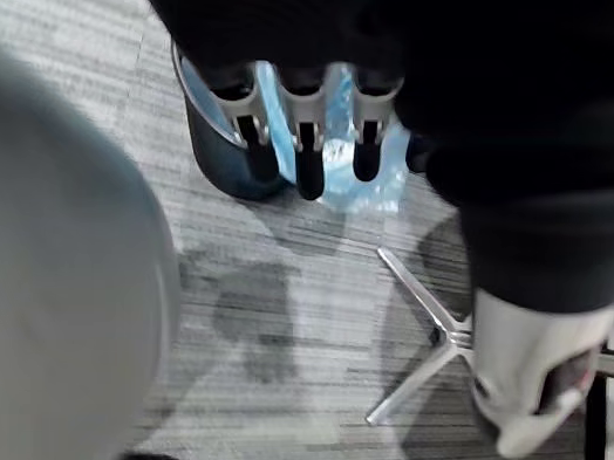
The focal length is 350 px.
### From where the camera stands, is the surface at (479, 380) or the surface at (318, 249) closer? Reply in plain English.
Of the surface at (318, 249) and the surface at (479, 380), the one nearer the lens is the surface at (479, 380).

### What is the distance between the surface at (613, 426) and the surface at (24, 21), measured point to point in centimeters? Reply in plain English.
The surface at (613, 426) and the surface at (24, 21) sit about 133.0 cm from each other.

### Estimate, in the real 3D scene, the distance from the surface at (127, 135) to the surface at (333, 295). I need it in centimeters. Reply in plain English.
The distance separating the surface at (127, 135) and the surface at (333, 295) is roughly 41.9 cm.

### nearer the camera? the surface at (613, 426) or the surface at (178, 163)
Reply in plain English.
Of the surface at (178, 163) and the surface at (613, 426), the one nearer the lens is the surface at (178, 163).

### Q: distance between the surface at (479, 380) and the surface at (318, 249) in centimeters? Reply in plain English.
The Euclidean distance from the surface at (479, 380) to the surface at (318, 249) measures 58.0 cm.

